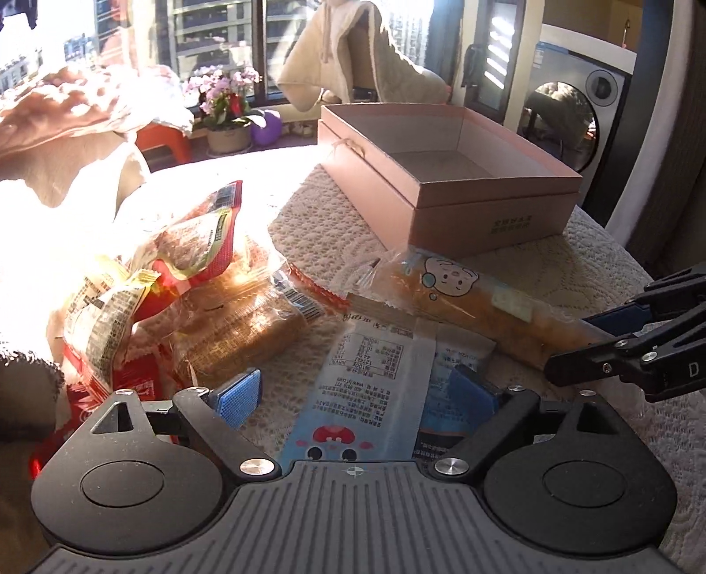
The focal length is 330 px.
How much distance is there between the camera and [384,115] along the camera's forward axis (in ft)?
1.112

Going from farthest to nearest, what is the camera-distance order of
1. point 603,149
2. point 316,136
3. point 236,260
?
point 316,136 > point 603,149 > point 236,260

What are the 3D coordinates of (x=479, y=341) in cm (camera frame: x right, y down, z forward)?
(7.1, 2.8, 17.3)

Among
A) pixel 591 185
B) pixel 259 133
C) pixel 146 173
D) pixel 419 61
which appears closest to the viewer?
pixel 146 173

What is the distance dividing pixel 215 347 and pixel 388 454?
0.100 metres

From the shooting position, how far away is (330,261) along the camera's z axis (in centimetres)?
23.8

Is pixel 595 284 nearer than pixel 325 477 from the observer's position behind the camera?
No

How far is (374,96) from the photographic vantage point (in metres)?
1.476

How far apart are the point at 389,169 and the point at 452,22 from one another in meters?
2.573

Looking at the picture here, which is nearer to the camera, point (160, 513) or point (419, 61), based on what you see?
point (160, 513)

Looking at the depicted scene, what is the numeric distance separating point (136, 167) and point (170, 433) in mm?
358

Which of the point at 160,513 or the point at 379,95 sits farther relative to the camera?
the point at 379,95

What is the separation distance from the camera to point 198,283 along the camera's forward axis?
157 millimetres

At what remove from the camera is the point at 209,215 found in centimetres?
17.8

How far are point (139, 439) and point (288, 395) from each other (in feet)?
0.338

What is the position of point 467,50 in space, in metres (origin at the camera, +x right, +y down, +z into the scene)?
(0.796, -1.676, 1.740)

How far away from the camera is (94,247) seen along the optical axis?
221 millimetres

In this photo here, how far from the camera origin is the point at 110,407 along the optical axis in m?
0.072

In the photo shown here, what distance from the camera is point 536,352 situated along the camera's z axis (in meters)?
0.169

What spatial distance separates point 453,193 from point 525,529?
197 mm

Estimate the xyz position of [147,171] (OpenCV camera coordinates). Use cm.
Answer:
(-25.0, -14.4, 32.2)

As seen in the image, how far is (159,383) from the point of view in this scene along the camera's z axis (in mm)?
154

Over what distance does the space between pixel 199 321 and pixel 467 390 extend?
14.1 cm
